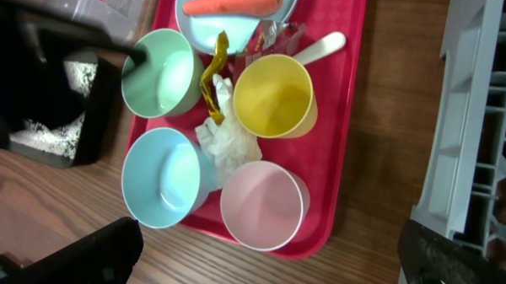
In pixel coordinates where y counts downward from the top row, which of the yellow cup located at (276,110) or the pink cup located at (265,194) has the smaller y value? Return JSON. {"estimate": "the yellow cup"}
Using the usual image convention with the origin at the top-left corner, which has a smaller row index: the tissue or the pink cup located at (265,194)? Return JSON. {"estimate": "the tissue"}
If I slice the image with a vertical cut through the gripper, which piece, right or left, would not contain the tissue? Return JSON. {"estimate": "right"}
